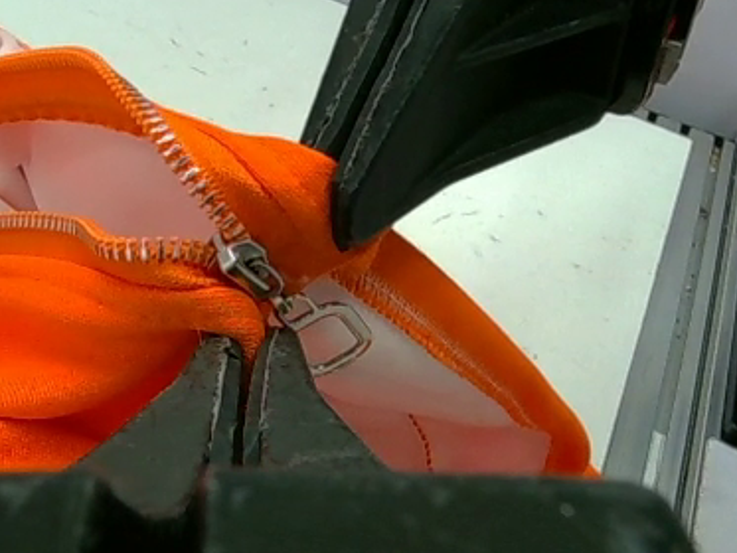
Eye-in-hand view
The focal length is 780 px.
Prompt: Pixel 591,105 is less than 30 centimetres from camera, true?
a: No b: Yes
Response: b

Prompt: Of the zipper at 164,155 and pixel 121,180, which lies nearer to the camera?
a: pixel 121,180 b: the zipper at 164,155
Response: b

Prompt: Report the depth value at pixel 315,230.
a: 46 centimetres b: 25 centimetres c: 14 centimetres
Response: c

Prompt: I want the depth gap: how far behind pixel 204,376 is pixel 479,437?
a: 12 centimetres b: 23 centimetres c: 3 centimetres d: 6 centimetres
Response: a

